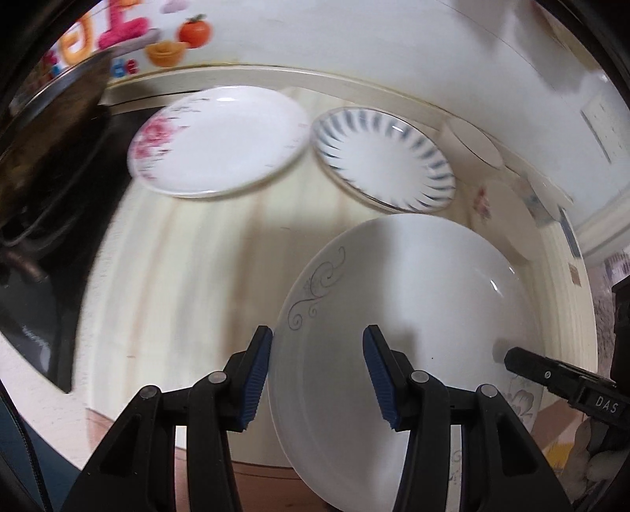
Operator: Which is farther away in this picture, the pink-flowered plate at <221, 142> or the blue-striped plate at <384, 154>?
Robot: The blue-striped plate.
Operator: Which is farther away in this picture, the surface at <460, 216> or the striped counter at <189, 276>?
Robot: The surface at <460, 216>.
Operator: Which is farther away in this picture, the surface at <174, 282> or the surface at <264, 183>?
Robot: The surface at <264, 183>.
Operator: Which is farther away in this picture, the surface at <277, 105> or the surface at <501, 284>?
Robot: The surface at <277, 105>.
